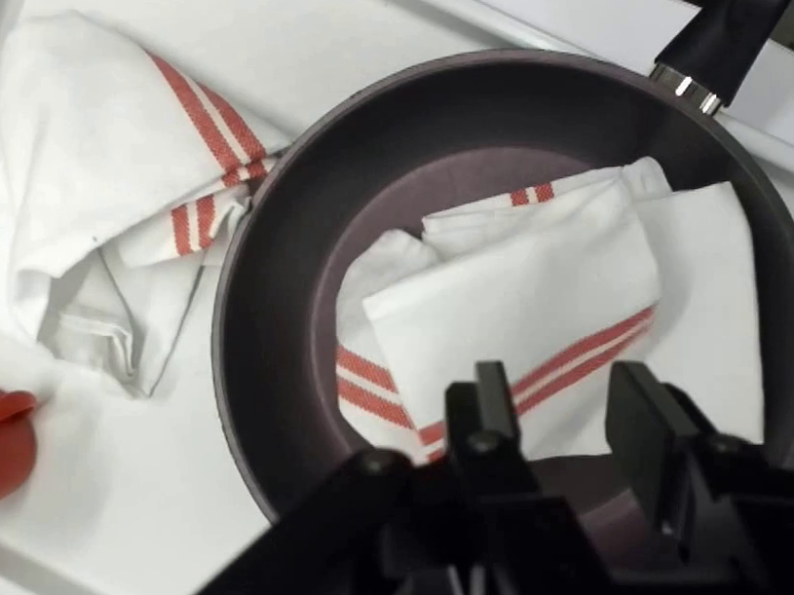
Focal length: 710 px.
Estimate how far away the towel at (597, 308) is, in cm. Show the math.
Real size ≈ 22.3 cm
Edge pixels: (337, 330), (755, 295)
Apparent size = √((755 − 337)² + (330 − 295)²) = 419 px
Depth = focal length × real size / apparent size = 710 × 22.3 / 419 = 37.8 cm
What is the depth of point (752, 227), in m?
0.355
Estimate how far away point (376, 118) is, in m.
0.361
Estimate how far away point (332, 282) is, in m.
0.412
